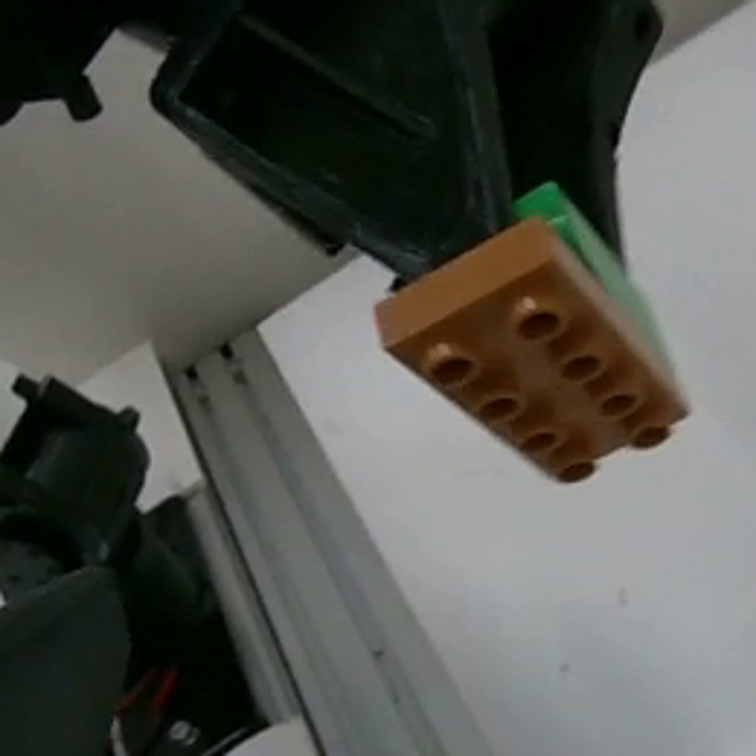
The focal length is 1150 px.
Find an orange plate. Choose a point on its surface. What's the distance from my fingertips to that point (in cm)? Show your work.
Where the fingertips would meet: at (445, 597), depth: about 14.9 cm
Orange plate: at (533, 373), depth: about 19.3 cm
Forward = object depth - fingertip depth = 19.3 - 14.9 = 4.4 cm
Right of the fingertips: about 1.3 cm
Down from the fingertips: about -3.2 cm
Total distance = sqrt(forward^2 + right^2 + down^2) = sqrt(4.4^2 + 1.3^2 + (-3.2)^2) = 5.6 cm
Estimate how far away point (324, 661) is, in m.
0.55
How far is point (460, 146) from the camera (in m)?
0.20
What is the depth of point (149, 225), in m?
0.78
